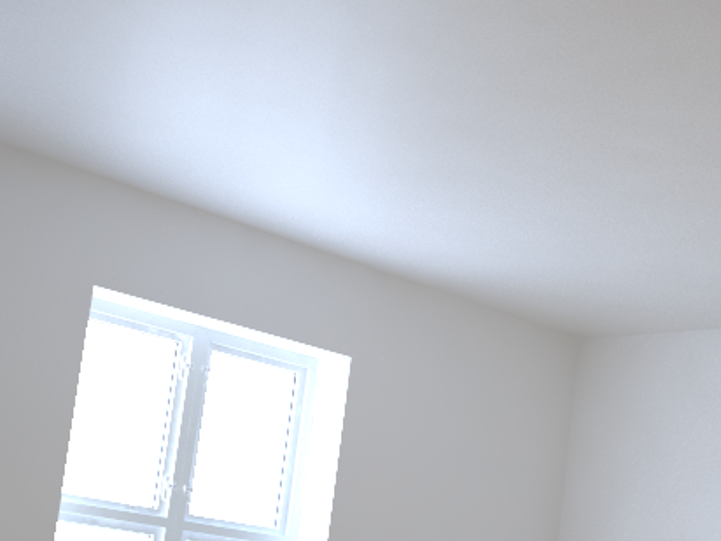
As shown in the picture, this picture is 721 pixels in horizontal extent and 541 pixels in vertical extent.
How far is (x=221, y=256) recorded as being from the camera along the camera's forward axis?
6047 mm

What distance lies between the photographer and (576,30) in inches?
150

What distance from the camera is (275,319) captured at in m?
6.19

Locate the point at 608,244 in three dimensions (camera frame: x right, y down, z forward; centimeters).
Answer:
(90, -10, 564)

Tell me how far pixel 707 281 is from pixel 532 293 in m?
0.87

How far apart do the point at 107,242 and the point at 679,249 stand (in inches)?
80.9

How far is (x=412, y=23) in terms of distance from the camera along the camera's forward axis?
12.9ft

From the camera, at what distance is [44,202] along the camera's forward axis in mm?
5591

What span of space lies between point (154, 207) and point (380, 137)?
1334mm

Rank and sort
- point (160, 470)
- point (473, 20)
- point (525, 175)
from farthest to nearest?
point (160, 470) → point (525, 175) → point (473, 20)

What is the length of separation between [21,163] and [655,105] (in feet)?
7.75

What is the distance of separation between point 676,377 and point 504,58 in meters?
3.14

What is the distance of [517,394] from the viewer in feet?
23.1

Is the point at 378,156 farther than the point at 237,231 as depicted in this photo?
No

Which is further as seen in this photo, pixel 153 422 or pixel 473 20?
pixel 153 422

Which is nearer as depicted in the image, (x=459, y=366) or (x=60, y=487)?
(x=60, y=487)

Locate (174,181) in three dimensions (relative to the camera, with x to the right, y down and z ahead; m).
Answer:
(-0.65, -0.31, 5.65)

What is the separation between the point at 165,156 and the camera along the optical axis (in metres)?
5.37

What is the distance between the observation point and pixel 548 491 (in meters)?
7.11

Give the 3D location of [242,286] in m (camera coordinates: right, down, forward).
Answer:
(-0.45, 0.07, 6.10)

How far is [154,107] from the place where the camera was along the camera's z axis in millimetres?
4879

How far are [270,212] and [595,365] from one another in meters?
2.07

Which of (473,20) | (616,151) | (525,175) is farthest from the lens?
(525,175)
